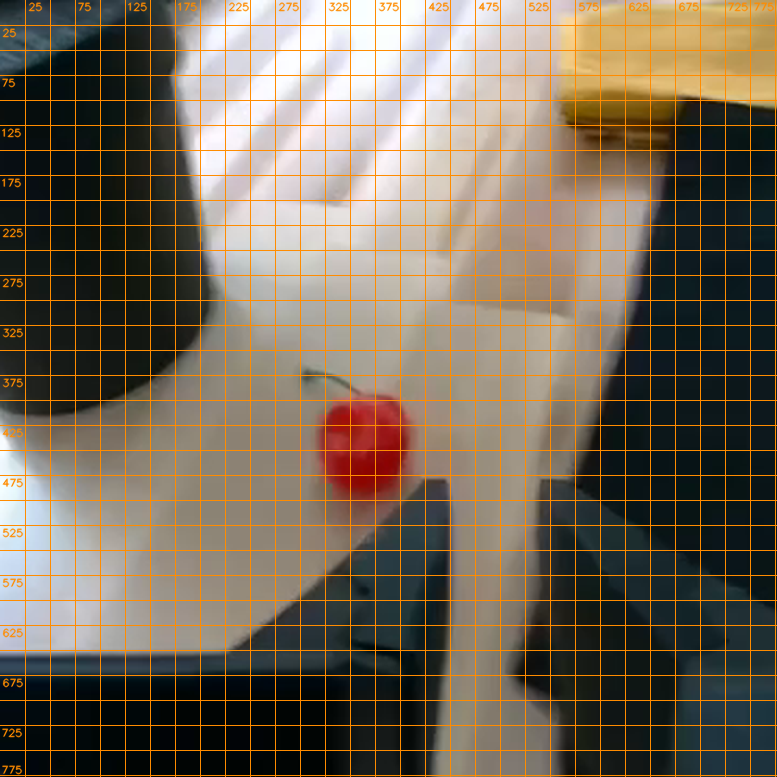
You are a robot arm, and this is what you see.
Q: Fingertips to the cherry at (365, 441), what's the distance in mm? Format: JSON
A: {"answer_mm": 63}
